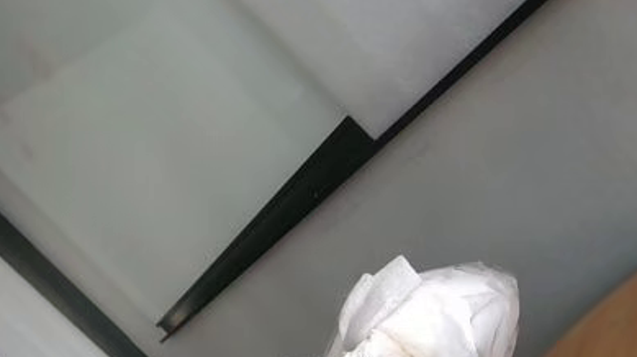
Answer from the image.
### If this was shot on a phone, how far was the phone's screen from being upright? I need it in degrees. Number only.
1

